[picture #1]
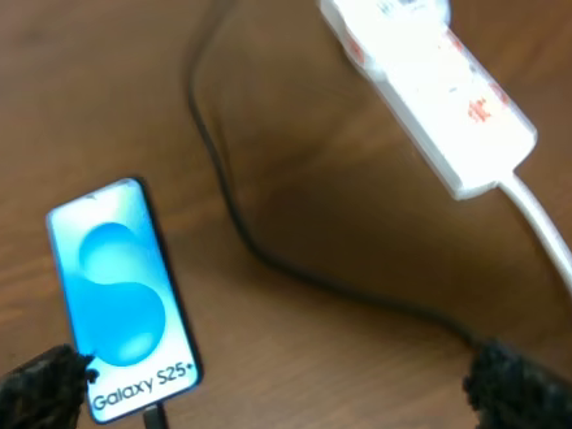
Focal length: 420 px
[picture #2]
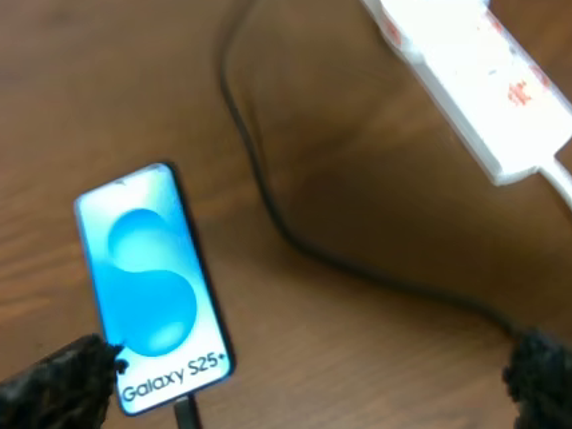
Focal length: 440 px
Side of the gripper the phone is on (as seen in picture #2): left
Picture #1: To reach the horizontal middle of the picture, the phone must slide right.
